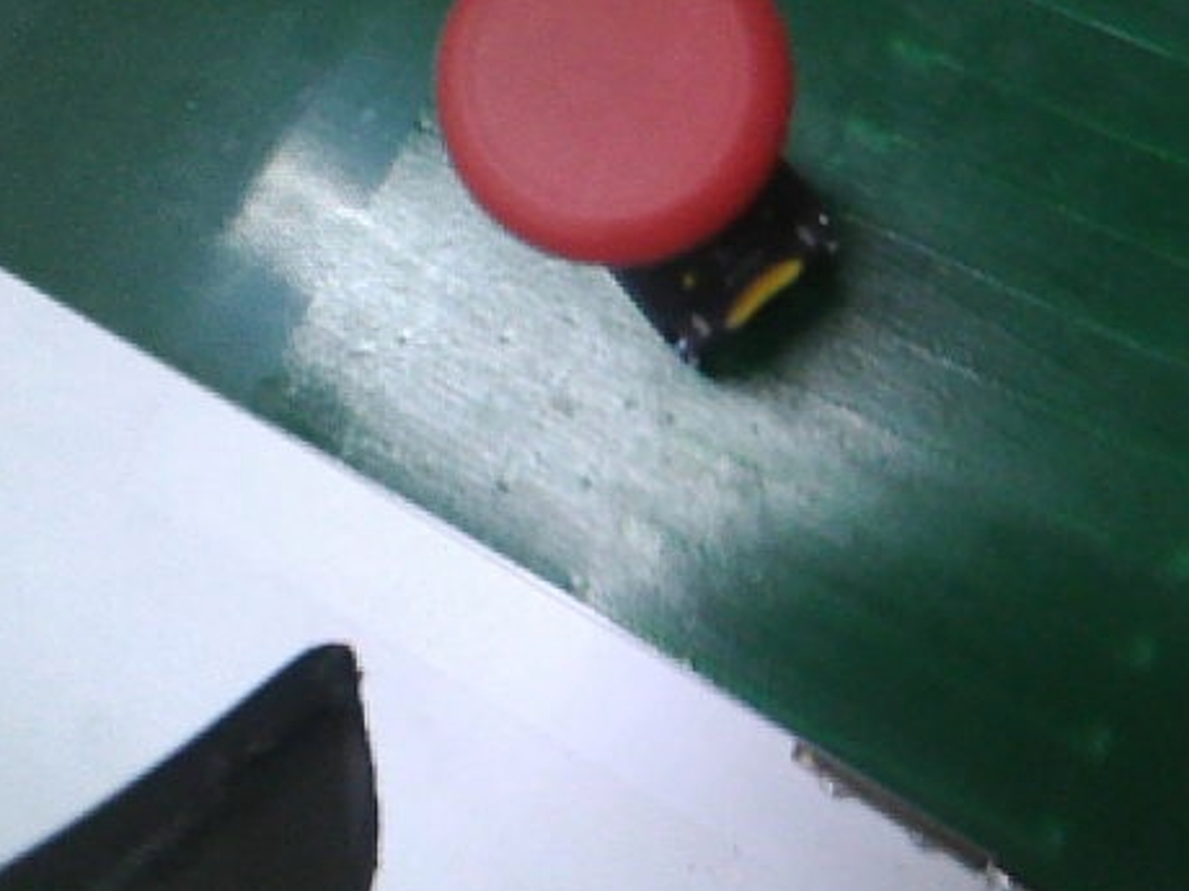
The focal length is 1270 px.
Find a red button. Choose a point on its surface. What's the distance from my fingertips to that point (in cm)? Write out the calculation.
Where the fingertips would meet: at (802, 730), depth ≈ 11.7 cm
Red button: at (613, 50), depth ≈ 14.2 cm
Ahead = object depth - fingertip depth = 14.2 - 11.7 = 2.5 cm
Right of the fingertips ≈ -2.0 cm
Down from the fingertips ≈ -6.9 cm
Distance = √(ahead² + right² + down²) = √(2.5² + (-2.0)² + (-6.9)²) = 7.6 cm
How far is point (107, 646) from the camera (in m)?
0.277
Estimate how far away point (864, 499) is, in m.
0.200
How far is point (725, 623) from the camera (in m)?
0.199
